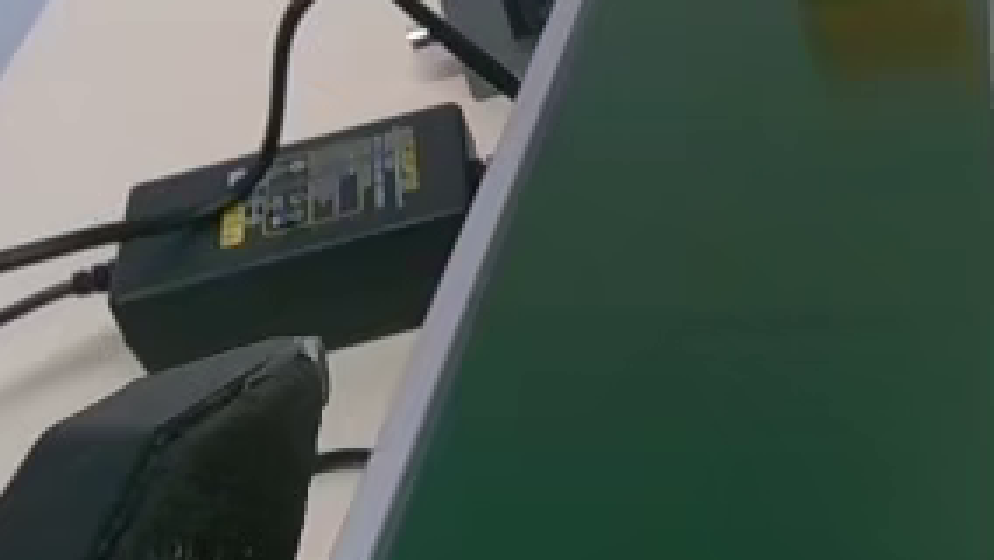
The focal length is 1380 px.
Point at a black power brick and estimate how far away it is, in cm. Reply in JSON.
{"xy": [341, 246], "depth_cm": 32.5}
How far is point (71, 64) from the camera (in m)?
0.484
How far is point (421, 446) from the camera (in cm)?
19.7
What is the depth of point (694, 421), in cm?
19.1
